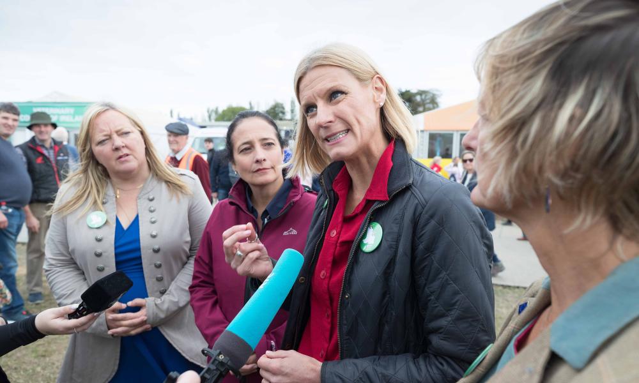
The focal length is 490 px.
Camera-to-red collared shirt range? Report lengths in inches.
41.9
